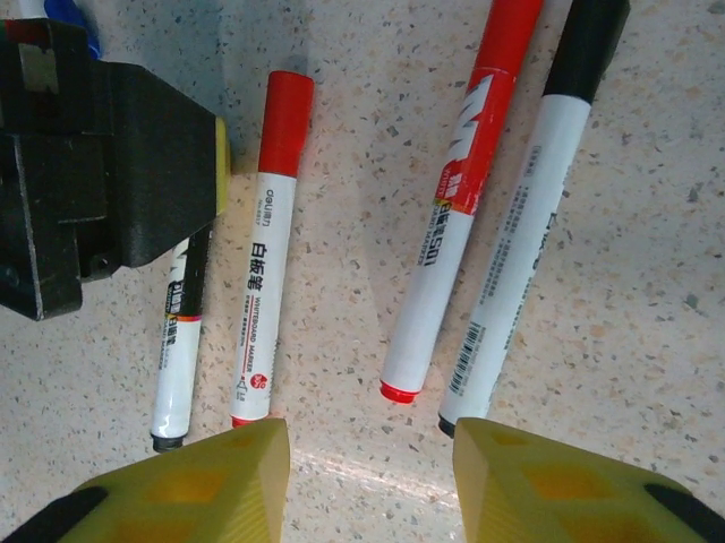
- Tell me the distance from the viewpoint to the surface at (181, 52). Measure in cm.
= 20.2
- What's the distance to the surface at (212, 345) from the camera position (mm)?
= 204
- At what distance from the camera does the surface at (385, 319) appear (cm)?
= 17.0
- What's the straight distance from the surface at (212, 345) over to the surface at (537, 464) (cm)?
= 16.6
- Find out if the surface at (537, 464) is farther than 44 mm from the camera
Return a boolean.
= True
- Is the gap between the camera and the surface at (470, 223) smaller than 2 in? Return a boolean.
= False
